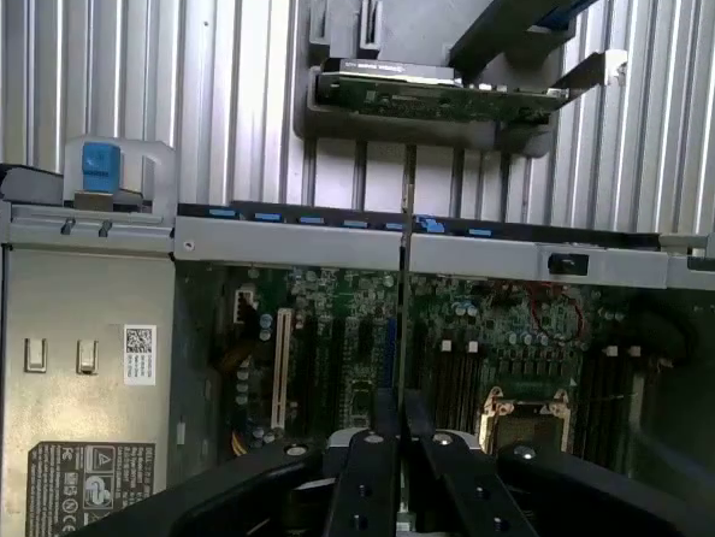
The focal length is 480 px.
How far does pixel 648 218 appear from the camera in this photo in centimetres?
40.5

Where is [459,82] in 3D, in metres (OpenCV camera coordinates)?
(0.064, -0.117, 0.296)

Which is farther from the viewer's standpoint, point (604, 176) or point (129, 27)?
point (604, 176)

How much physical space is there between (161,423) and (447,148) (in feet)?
0.937

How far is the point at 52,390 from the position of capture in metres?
0.192

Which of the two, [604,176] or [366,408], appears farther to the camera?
[604,176]

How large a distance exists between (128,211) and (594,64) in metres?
0.261

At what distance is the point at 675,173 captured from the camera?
405 millimetres

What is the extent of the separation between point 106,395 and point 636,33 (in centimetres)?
46.6

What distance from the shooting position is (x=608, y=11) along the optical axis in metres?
0.389

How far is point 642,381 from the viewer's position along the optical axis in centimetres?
38.2

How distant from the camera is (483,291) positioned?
367 millimetres

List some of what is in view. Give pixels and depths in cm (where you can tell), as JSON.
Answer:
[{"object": "ram", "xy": [403, 285]}, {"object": "socket", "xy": [521, 412], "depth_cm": 37.6}]

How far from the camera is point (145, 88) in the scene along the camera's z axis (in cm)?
34.5

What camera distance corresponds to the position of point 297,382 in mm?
352

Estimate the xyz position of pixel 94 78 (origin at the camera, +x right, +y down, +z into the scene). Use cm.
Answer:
(-19.0, -13.7, 33.9)

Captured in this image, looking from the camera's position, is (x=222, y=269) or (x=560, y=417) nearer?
(x=222, y=269)

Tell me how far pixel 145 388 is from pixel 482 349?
0.828 feet
